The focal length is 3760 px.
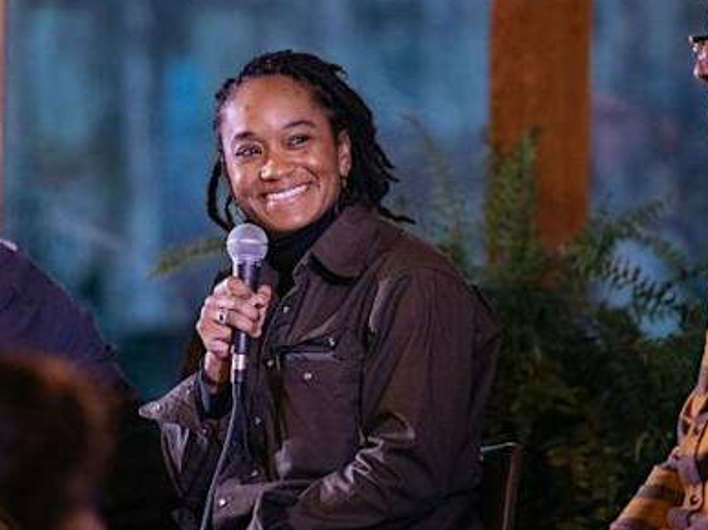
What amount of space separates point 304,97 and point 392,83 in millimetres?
3661

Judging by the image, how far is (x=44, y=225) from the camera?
423 inches

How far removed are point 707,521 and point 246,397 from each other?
1597mm

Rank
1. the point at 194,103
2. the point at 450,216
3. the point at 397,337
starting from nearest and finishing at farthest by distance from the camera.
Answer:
the point at 397,337 → the point at 450,216 → the point at 194,103

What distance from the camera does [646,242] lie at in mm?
9126

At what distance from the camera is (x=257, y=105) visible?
7.15 metres

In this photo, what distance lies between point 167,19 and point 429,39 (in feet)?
2.49

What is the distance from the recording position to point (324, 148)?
7.14 m

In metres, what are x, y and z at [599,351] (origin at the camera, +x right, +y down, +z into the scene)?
(0.58, 0.21, 8.90)

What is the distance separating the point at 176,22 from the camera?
10.8 metres

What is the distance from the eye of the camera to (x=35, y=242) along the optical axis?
10.7 meters

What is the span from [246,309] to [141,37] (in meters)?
4.35

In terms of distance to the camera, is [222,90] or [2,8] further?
[2,8]

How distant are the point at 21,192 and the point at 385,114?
3.50ft

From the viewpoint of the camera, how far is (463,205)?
9.21 m

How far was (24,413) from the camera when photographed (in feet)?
12.1

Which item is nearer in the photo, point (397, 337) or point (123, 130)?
point (397, 337)

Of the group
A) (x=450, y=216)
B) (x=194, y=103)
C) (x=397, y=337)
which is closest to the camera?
(x=397, y=337)

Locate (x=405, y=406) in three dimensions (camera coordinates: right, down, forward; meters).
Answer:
(0.09, 0.24, 6.47)

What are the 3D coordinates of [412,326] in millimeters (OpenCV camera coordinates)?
(102, 107, 6547)

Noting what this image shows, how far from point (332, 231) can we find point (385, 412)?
1.62 ft

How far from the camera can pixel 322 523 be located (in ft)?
21.1
